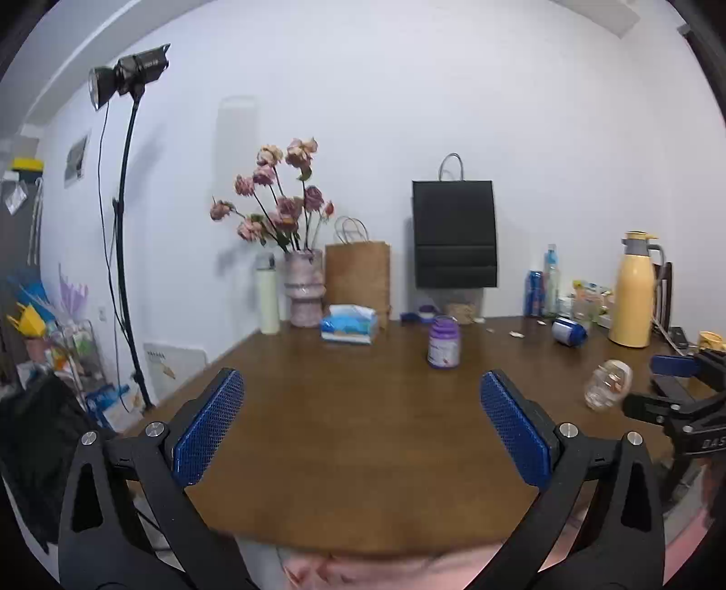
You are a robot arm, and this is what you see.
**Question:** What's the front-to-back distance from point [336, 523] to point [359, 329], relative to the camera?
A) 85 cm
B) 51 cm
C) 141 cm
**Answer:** B)

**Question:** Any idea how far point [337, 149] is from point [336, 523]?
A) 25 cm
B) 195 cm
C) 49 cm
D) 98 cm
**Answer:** D)

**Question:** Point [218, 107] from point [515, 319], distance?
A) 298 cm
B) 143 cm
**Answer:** B)

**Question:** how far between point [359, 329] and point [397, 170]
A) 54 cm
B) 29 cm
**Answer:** A)

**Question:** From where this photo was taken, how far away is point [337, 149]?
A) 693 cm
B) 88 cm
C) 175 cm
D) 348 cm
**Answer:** B)

